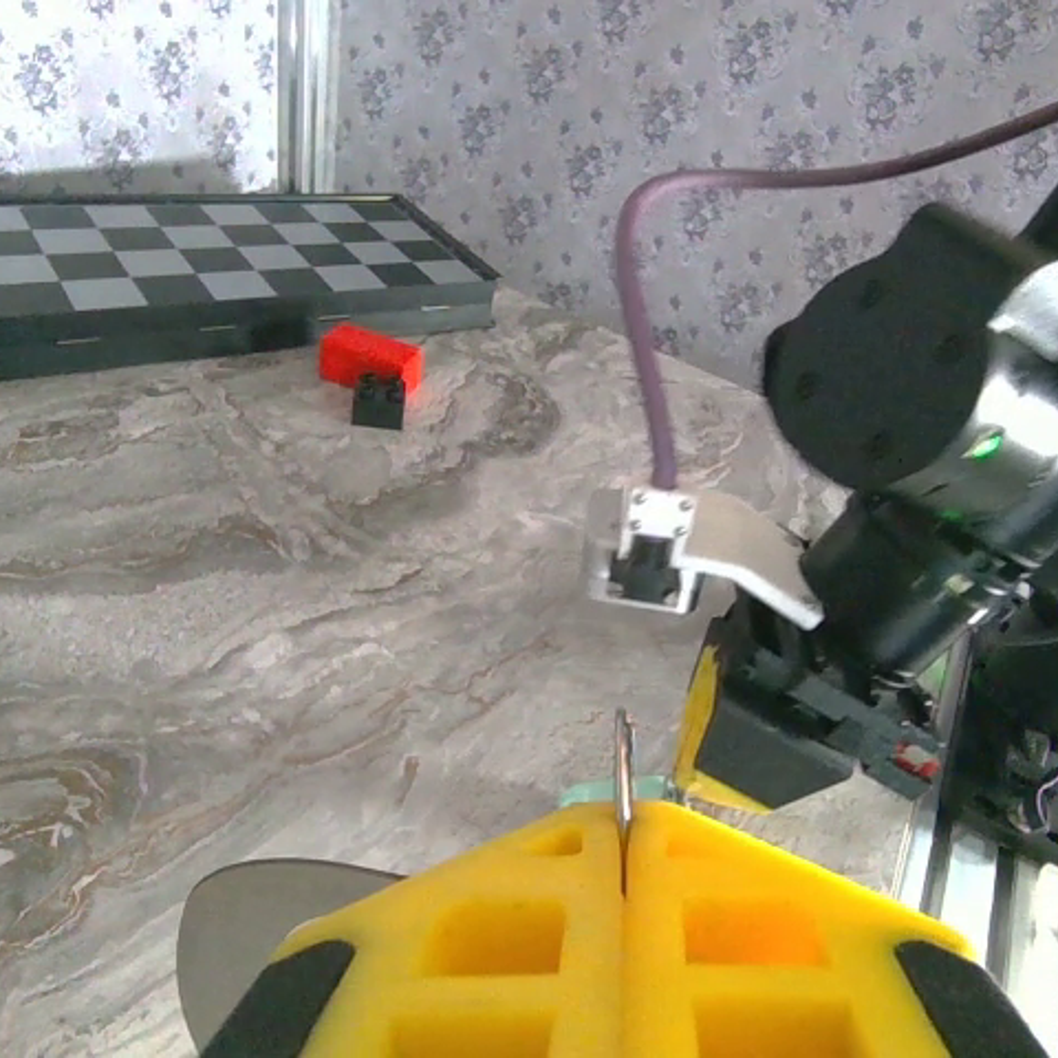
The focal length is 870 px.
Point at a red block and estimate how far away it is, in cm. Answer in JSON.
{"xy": [349, 351], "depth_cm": 56.4}
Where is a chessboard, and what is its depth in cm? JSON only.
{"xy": [51, 285], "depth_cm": 51.5}
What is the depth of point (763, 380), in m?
0.232
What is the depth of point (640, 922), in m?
0.066
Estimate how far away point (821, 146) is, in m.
0.684
